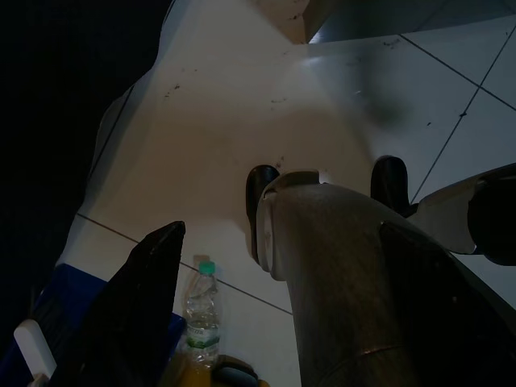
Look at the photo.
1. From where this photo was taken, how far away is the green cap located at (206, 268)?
The depth of the green cap located at (206, 268) is 58.6 cm.
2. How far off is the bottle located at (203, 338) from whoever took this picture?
From the lens, the bottle located at (203, 338) is about 56.6 cm away.
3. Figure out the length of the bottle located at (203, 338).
The longest side of the bottle located at (203, 338) is approximately 19.1 cm.
